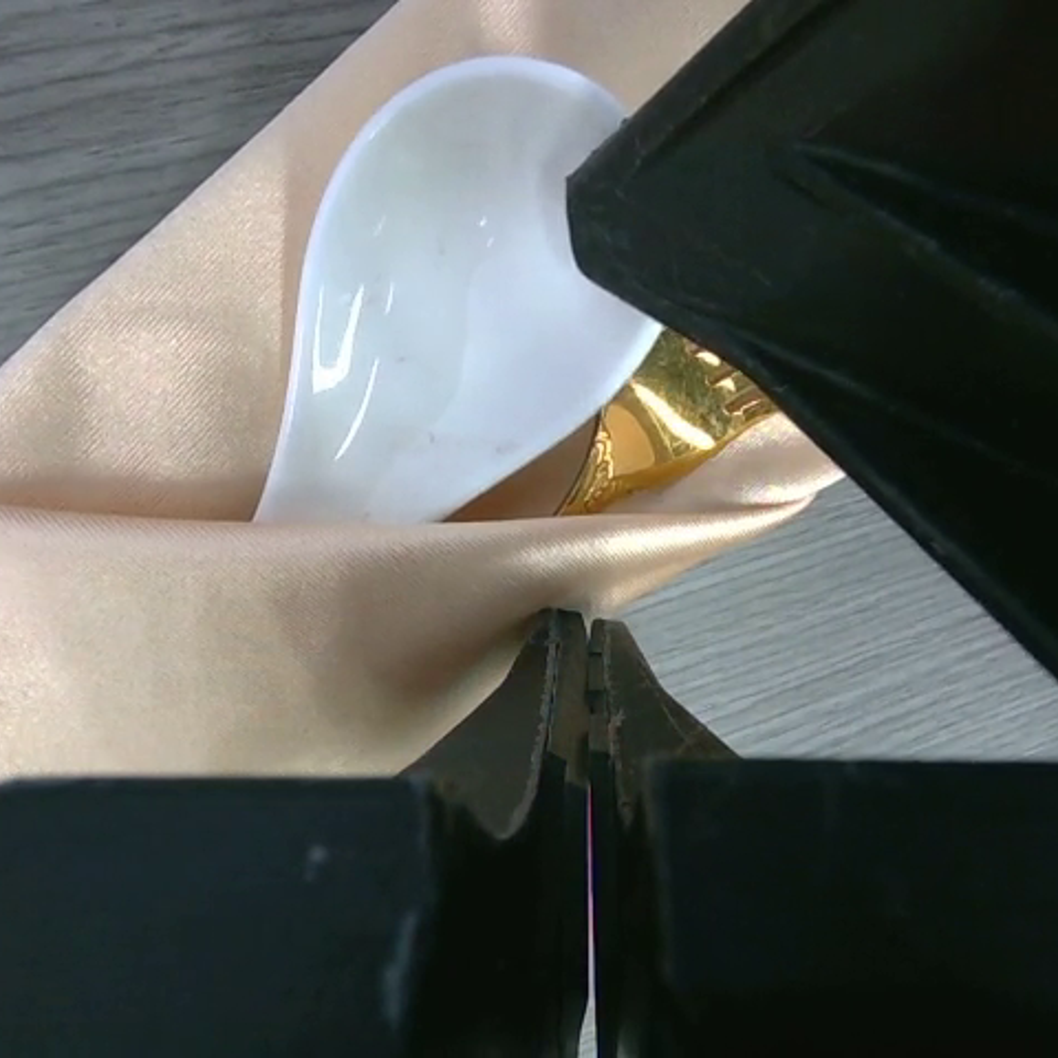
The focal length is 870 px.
Teleop here, how wide is the white spoon so I can set the jaws? Report lengths in m. Answer: 0.05 m.
Let me know the depth of the white spoon. Report lengths in m. Answer: 0.12 m.
